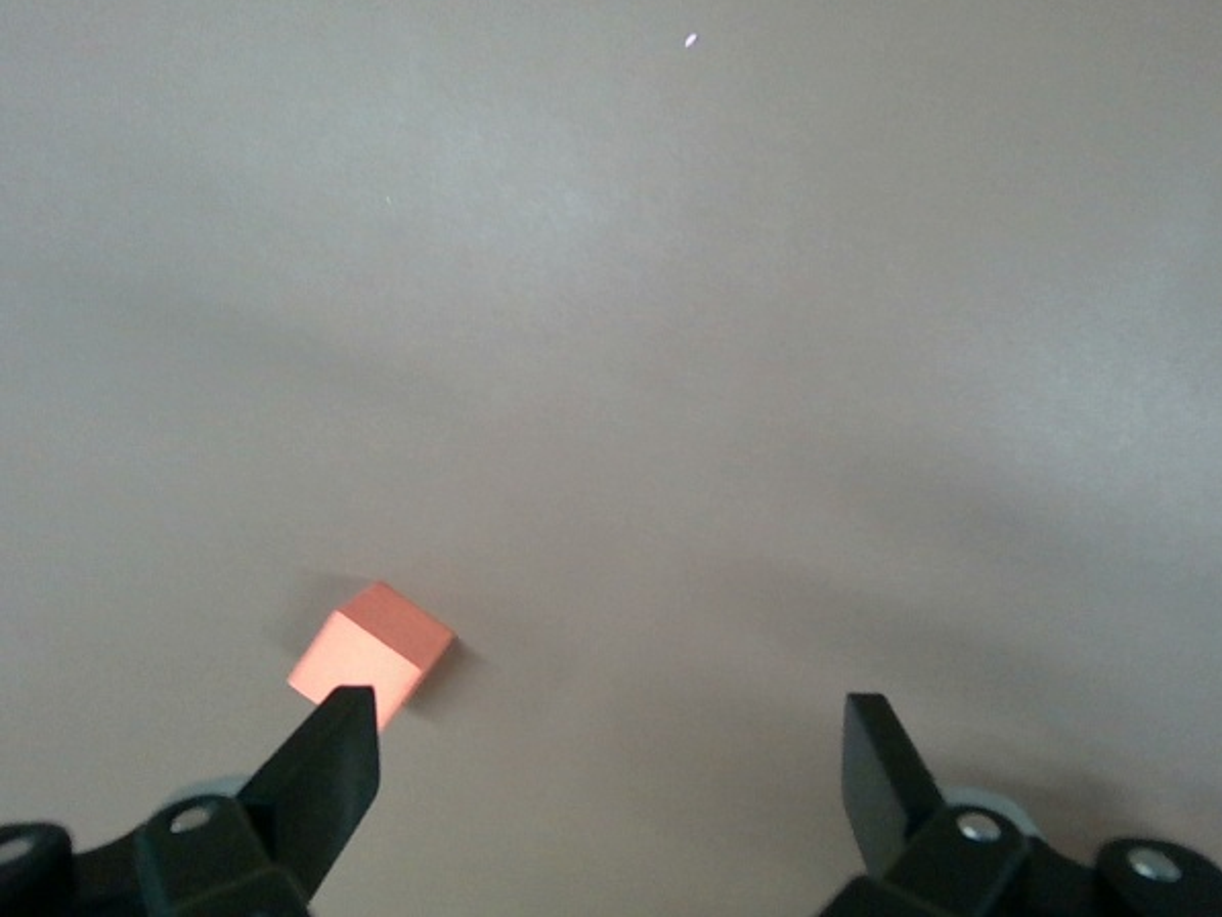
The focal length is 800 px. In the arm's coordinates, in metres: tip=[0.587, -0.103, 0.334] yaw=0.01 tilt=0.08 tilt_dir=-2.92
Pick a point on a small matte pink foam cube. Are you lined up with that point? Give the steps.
Small matte pink foam cube: at (379, 641)
Spot straight below the gripper: (686, 476)
Offset right in the picture: about -0.184 m
Offset up in the picture: about -0.093 m
Picture right, in the arm's axes = (cos(yaw), sin(yaw)) = (cos(0.01), sin(0.01)) = (1.000, 0.010)
Picture up, in the arm's axes = (-sin(yaw), cos(yaw)) = (-0.010, 1.000)
Move = offset right * picture right + offset up * picture up = -0.184 * (1.000, 0.010) + (-0.093) * (-0.010, 1.000) = (-0.183, -0.095) m
Goal = tip + move = (0.587, -0.103) + (-0.183, -0.095) = (0.404, -0.198) m
Distance to move = sqrt((-0.183)^2 + (-0.095)^2) = 0.206 m
Lined up (within 0.02 m)? 0.206 >= 0.02, so no
